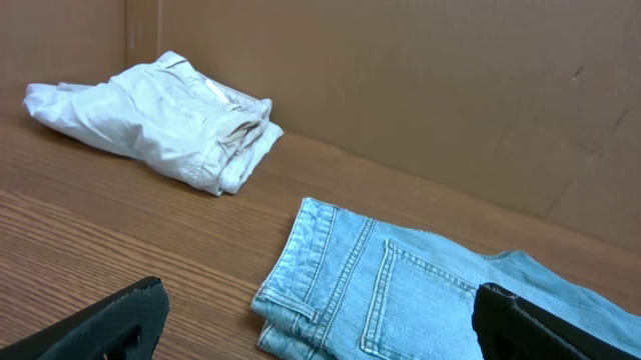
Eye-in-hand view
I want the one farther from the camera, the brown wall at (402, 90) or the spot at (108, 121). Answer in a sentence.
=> Of the brown wall at (402, 90) and the spot at (108, 121), the more distant from the viewpoint is the brown wall at (402, 90).
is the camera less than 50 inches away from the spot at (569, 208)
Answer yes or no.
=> yes
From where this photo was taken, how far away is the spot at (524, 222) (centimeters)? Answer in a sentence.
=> The camera sees the spot at (524, 222) at a depth of 57.8 centimeters.
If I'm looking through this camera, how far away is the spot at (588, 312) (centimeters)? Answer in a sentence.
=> The spot at (588, 312) sits 36.8 centimeters from the camera.
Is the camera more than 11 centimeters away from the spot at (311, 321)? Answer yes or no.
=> yes
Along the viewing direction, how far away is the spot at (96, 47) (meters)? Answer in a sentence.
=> The spot at (96, 47) appears at a camera distance of 0.614 meters.
